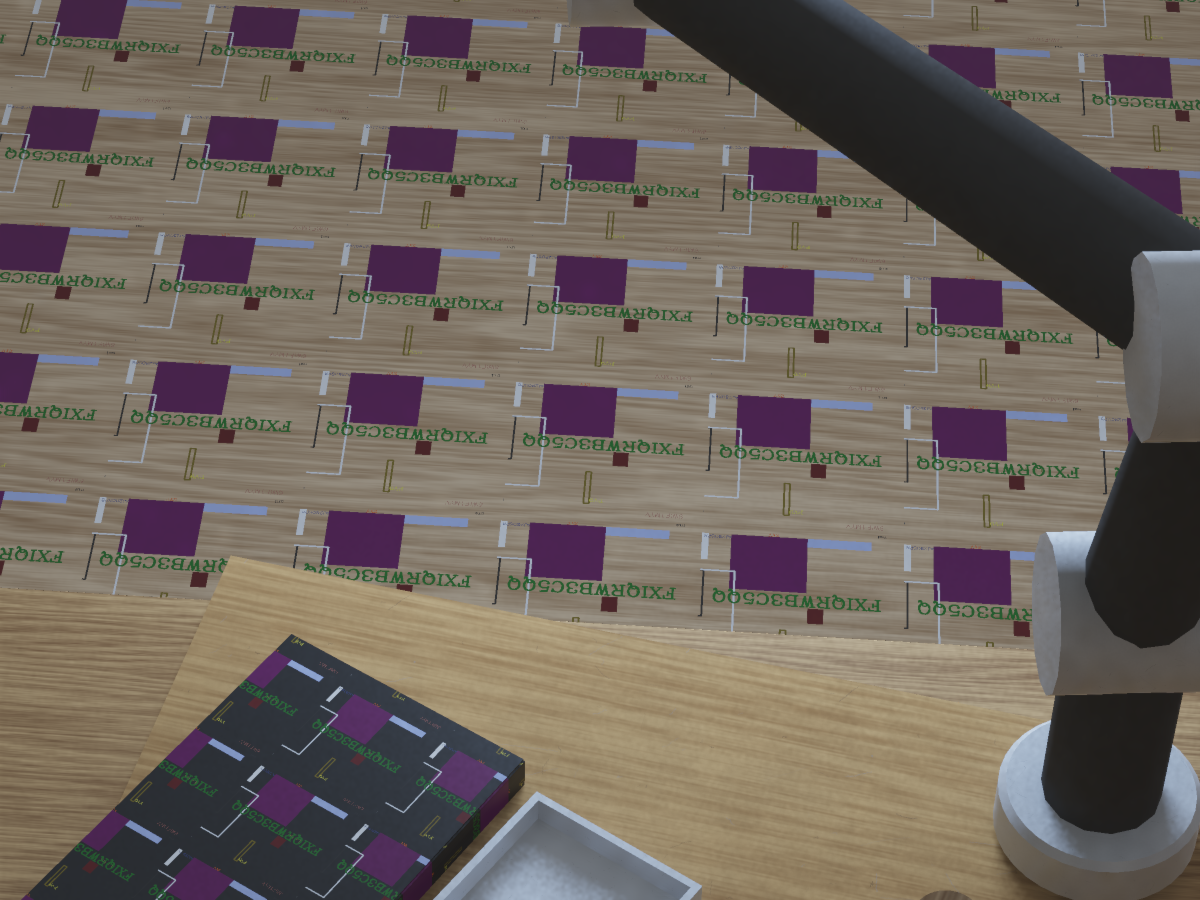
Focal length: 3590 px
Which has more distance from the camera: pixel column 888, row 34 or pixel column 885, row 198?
Pixel column 885, row 198
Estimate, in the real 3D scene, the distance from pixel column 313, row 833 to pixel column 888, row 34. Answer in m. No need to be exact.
0.5 m
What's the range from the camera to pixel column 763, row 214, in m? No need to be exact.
3.7 m
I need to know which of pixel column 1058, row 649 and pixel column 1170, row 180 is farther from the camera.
Pixel column 1170, row 180
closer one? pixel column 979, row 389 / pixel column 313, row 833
Pixel column 313, row 833
